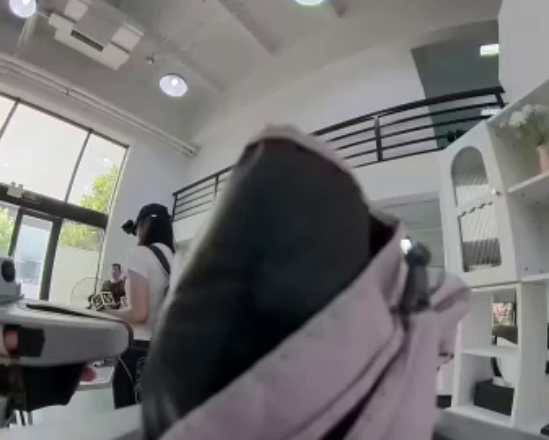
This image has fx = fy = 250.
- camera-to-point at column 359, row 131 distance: 11 ft.
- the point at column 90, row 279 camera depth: 13 ft.
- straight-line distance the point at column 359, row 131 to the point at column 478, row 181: 9 ft.
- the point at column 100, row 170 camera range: 15 ft.
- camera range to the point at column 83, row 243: 13 ft.
